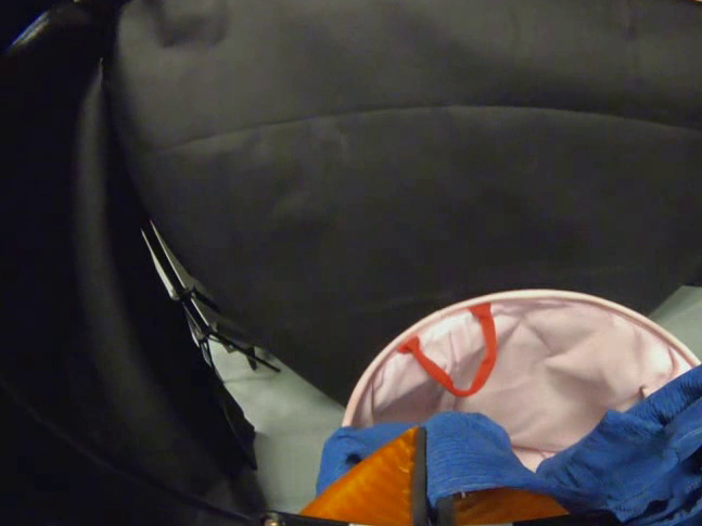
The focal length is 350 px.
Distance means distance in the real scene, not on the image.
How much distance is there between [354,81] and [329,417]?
2.710ft

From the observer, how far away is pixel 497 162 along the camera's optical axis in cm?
44.1

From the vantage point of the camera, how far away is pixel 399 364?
39.0 centimetres

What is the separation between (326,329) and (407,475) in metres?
0.549

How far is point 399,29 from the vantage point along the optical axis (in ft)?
1.143

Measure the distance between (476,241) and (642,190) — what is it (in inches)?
12.79

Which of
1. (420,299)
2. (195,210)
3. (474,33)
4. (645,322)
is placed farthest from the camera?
(420,299)

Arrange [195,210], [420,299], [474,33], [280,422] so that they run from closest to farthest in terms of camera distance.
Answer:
1. [474,33]
2. [195,210]
3. [420,299]
4. [280,422]

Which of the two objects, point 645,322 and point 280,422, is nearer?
point 645,322

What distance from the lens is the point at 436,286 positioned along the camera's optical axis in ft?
1.884

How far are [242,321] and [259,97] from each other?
447mm

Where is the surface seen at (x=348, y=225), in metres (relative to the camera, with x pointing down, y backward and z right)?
(-0.064, -0.513, -0.004)

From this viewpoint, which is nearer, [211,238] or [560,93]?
[560,93]

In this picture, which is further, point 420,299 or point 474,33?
point 420,299

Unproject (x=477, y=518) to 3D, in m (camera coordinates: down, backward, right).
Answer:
(0.082, -0.067, 0.030)

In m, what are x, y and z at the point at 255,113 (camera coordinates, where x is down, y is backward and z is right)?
(-0.226, -0.420, -0.140)

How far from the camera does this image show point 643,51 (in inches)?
11.17

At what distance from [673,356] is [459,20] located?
543 millimetres

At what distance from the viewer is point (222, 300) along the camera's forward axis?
0.616 metres

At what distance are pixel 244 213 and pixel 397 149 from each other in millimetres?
244

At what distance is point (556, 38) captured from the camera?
12.47 inches

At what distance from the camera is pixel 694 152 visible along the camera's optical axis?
356mm

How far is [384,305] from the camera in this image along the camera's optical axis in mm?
599
